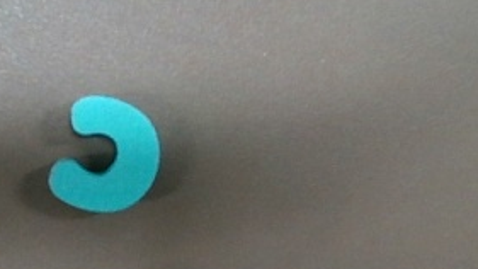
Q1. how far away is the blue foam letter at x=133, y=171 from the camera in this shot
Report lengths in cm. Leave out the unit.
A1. 14.3

